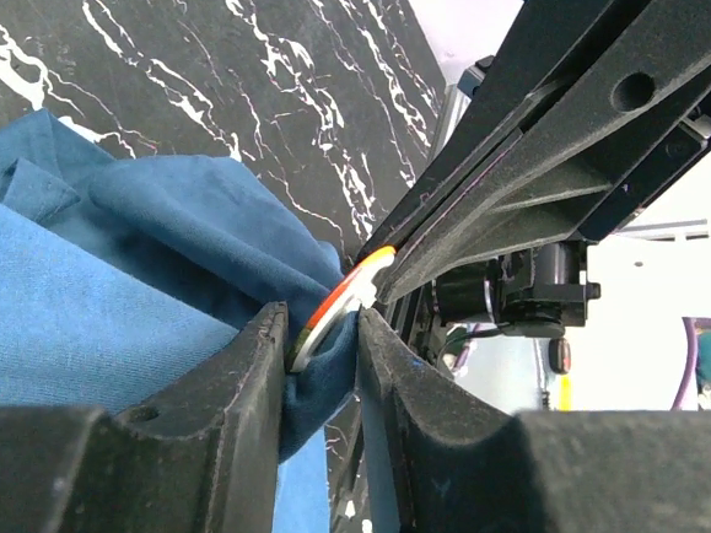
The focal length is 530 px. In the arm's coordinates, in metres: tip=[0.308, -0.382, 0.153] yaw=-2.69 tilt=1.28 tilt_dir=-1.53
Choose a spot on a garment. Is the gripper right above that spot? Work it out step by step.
Garment: pixel (43, 270)
Where the gripper would land: (71, 330)
Offset right in the image ~ -0.052 m
Offset up in the image ~ 0.011 m
Image right, in the arm's axes = (cos(yaw), sin(yaw)) = (cos(-2.69), sin(-2.69)) = (-0.900, -0.436)
Image up, in the arm's axes = (-sin(yaw), cos(yaw)) = (0.436, -0.900)
Move = offset right * image right + offset up * image up = -0.052 * (-0.900, -0.436) + 0.011 * (0.436, -0.900) = (0.052, 0.013) m
New position = tip + move = (0.308, -0.382) + (0.052, 0.013) = (0.360, -0.369) m
Distance to move = sqrt(0.052**2 + 0.013**2) = 0.054 m
Lined up (within 0.02 m)? 0.054 >= 0.02, so no
